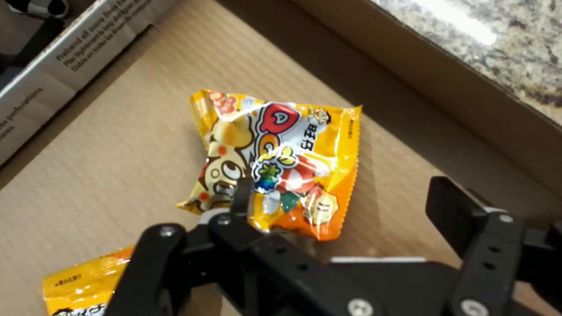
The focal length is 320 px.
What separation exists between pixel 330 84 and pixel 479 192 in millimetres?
113

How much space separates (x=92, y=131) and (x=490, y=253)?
0.242 metres

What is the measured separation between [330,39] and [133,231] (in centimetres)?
18.5

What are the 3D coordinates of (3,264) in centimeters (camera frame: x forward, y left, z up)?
(21.2, 18.4, -7.0)

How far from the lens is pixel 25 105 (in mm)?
211

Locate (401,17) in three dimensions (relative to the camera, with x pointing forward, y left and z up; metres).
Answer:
(0.228, -0.084, 0.100)

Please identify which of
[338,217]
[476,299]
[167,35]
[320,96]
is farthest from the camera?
[167,35]

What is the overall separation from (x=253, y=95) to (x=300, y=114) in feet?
0.156

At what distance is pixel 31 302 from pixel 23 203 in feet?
0.214

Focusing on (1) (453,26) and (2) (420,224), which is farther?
(1) (453,26)

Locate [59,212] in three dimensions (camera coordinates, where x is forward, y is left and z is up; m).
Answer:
(0.217, 0.150, -0.036)

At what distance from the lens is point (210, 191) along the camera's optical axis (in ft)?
0.592

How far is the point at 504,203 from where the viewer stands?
0.189 metres

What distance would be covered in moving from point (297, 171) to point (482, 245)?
0.100 m

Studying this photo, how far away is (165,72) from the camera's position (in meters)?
0.234

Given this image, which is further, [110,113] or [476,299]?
[110,113]

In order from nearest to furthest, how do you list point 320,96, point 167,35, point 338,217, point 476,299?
point 476,299
point 338,217
point 320,96
point 167,35

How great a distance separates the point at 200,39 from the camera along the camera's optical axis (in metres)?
0.238

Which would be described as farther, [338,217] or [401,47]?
[401,47]

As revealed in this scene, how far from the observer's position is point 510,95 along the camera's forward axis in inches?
6.49

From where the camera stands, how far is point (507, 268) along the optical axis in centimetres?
8.5

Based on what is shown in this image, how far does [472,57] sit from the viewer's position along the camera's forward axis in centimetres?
21.5

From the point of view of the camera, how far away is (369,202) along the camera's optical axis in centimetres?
19.8
